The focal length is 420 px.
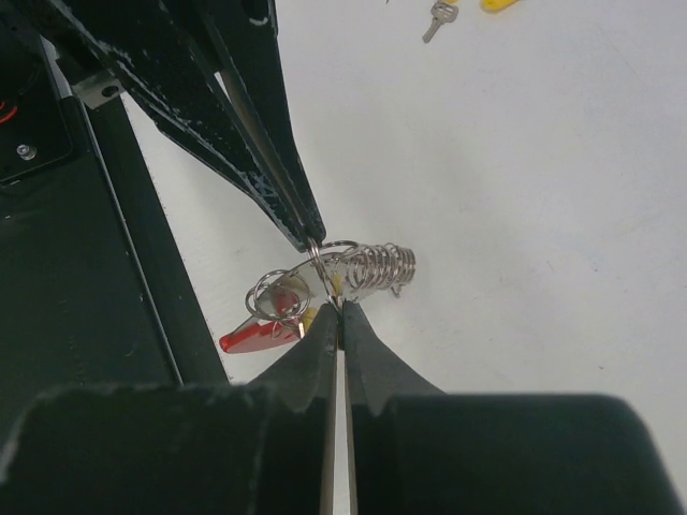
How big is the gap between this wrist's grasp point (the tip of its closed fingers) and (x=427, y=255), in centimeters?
20.4

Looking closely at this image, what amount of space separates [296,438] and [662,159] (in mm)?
444

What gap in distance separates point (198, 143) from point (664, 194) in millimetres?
391

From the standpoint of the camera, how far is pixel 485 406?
3.2 centimetres

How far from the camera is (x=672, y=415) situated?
30.8 cm

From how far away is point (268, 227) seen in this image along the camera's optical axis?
0.346 m

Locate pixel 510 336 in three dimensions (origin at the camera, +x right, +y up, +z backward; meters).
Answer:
(0.128, -0.057, -0.323)

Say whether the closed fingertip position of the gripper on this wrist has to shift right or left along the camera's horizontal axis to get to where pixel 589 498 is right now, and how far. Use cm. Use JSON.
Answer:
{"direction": "right", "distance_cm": 1.8}

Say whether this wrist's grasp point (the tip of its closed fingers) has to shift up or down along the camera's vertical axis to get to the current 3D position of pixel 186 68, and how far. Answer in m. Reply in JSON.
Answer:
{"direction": "up", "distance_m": 0.069}

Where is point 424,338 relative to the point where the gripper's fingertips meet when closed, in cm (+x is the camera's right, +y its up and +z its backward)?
(6.3, -4.0, -17.3)

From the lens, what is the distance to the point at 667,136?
1.221 ft

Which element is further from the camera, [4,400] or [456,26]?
[456,26]

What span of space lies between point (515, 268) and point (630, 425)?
0.328m

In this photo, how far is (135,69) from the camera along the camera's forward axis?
0.343 ft

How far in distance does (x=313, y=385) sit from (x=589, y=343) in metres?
0.316

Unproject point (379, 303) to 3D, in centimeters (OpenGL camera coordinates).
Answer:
(2.7, -3.1, -32.8)

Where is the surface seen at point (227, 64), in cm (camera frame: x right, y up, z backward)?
(-3.3, 5.6, -11.7)

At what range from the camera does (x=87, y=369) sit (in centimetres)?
31.0

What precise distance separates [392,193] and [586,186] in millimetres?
169

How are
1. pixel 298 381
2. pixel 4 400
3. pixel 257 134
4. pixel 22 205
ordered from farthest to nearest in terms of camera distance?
pixel 22 205 > pixel 4 400 > pixel 257 134 > pixel 298 381

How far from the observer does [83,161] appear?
35.8 centimetres

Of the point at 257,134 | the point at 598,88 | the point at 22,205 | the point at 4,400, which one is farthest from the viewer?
the point at 598,88

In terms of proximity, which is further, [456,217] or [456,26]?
[456,26]

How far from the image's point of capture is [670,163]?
1.198ft

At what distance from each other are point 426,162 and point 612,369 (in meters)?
0.220

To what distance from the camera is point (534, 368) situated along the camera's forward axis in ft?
1.040

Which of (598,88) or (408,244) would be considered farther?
(598,88)
